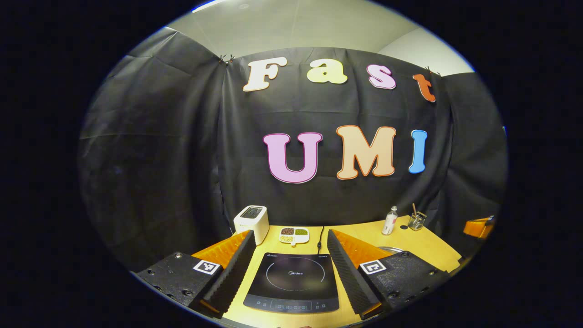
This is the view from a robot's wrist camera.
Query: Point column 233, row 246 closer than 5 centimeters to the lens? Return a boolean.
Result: False
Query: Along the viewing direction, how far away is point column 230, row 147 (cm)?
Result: It's roughly 74.9 centimeters from the lens.
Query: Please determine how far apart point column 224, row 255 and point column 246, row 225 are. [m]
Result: I get 0.497 meters.
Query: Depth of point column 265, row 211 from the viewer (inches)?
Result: It's roughly 25.8 inches from the lens.
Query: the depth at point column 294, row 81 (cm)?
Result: Approximately 65.0 centimeters.
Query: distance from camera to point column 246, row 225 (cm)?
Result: The camera is 53.0 centimeters from point column 246, row 225.
